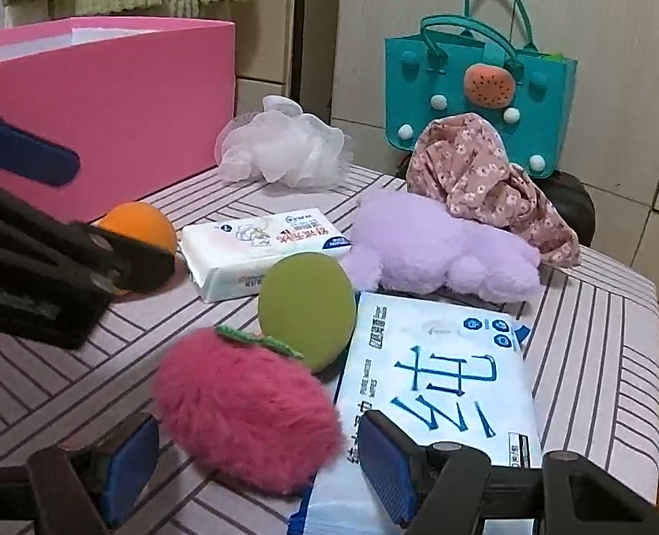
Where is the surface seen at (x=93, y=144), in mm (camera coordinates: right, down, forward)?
(-132, -72, 277)

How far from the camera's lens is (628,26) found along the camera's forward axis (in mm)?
785

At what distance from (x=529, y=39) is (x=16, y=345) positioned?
36.81 inches

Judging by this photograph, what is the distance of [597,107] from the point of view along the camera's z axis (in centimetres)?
87.6

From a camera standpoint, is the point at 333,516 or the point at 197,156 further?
the point at 197,156

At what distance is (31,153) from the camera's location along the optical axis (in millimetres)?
184

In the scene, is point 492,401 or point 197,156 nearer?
point 492,401

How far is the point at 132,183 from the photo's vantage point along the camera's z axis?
0.317 meters

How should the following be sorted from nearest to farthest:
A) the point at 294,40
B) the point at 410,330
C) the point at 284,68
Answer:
the point at 410,330
the point at 294,40
the point at 284,68

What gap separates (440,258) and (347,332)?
0.074m

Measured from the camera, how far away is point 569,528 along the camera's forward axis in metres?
0.067

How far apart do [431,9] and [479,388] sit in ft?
3.010

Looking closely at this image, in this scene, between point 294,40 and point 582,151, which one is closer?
point 294,40

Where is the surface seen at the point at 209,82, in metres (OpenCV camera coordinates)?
(-0.080, -0.130, 0.349)

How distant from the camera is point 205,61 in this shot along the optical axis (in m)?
0.337

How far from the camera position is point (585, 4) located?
0.801 metres

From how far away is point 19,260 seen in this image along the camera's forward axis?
9.7 centimetres

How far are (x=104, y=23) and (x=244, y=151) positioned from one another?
0.666ft

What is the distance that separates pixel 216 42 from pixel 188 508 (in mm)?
304

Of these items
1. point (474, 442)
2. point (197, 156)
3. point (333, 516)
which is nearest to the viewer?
point (333, 516)

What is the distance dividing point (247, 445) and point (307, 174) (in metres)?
0.240

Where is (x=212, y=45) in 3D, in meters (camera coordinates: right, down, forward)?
(-0.076, -0.154, 0.338)

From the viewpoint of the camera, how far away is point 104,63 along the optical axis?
10.29 inches
